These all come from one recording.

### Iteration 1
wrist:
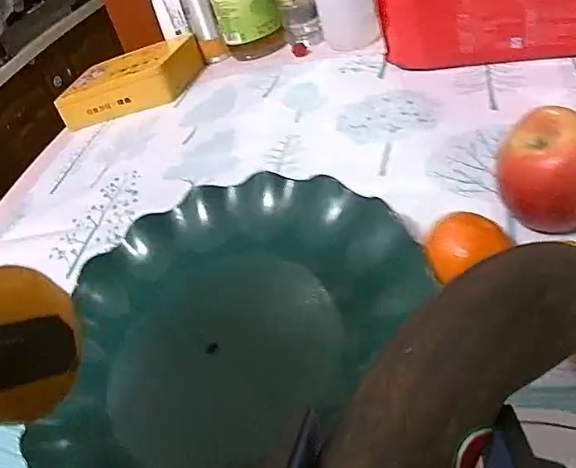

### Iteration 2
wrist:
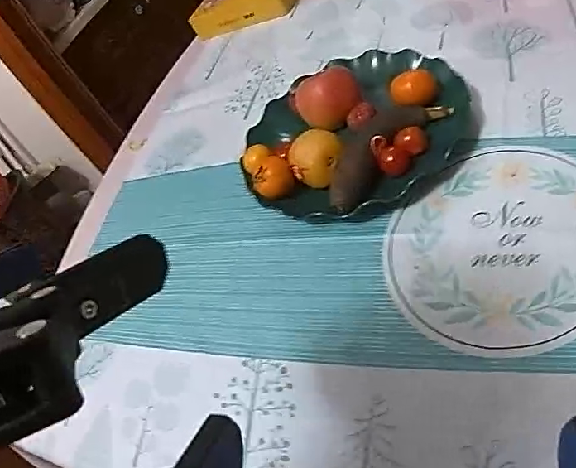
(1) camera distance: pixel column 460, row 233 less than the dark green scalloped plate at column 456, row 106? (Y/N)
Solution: Y
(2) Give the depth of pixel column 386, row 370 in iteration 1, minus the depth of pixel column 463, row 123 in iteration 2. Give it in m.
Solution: -0.332 m
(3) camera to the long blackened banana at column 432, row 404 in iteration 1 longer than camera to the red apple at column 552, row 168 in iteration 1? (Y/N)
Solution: N
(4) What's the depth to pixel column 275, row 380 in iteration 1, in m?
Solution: 0.239 m
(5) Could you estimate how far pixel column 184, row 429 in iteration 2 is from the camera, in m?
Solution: 0.406 m
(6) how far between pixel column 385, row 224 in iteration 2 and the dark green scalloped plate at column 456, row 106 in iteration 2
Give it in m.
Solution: 0.143 m
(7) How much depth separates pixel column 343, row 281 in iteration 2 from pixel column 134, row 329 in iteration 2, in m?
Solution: 0.082 m
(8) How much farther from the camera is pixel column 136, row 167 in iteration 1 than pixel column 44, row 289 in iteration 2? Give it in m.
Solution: 0.349 m
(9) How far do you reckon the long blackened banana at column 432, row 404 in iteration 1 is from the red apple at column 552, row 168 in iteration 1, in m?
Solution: 0.185 m
